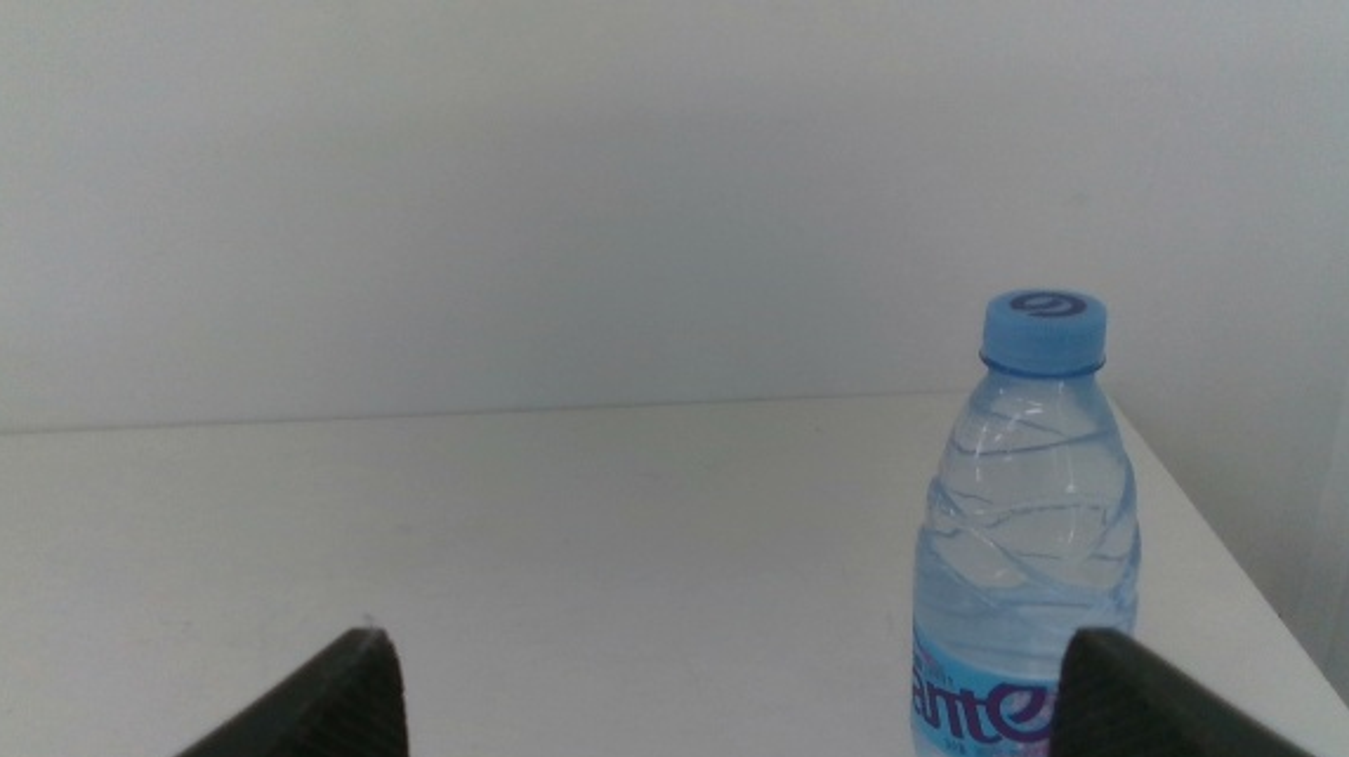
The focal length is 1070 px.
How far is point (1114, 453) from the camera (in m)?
0.294
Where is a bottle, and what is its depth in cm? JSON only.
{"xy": [1027, 562], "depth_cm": 29.1}
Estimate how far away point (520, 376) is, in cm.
64.8
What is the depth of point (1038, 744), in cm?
31.0
